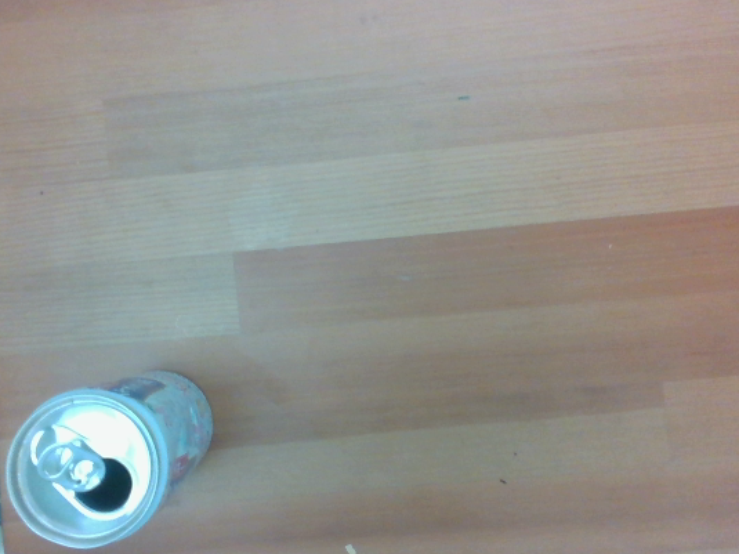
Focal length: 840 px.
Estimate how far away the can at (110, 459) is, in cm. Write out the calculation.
Actual span ≈ 5.4 cm
Opposite edges: (94, 388), (129, 535)
Apparent span = √((129 - 94)² + (535 - 388)²) = 151 px
Distance from the camera = focal length × actual span / apparent span = 840 × 5.4 / 151 = 30.0 cm
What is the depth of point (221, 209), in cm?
44.8
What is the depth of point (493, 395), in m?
0.442
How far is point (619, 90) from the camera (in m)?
0.446
